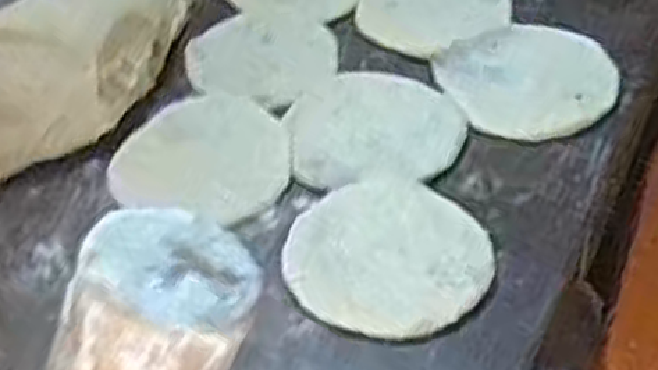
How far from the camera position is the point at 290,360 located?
0.55 metres

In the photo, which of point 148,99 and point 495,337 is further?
point 148,99

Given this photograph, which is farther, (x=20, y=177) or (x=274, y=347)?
(x=20, y=177)

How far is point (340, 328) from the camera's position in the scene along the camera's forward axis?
0.56m

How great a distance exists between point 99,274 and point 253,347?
0.34 metres

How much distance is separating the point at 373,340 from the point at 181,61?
0.28 m

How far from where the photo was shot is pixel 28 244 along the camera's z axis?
619 millimetres

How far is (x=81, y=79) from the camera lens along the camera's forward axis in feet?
2.16

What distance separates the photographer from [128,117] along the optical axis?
69.3cm

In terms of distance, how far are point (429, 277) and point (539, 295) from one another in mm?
59

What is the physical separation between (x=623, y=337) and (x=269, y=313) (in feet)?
1.04

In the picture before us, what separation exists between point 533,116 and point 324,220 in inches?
6.49

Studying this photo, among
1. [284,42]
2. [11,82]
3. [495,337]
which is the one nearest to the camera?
[495,337]

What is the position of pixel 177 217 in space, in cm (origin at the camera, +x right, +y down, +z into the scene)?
(-3.5, 0.8, 24.3)

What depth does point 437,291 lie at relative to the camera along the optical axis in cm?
57.0

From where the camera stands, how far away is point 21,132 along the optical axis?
649 millimetres

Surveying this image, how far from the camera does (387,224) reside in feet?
1.98

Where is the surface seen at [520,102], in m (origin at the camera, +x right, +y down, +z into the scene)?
(0.124, -0.054, 0.683)

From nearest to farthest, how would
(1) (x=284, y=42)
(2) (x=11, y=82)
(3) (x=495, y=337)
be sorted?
(3) (x=495, y=337), (2) (x=11, y=82), (1) (x=284, y=42)

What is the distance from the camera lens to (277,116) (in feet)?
2.24

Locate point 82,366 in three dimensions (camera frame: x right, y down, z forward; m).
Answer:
(-0.053, 0.039, 0.228)

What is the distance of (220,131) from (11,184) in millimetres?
136
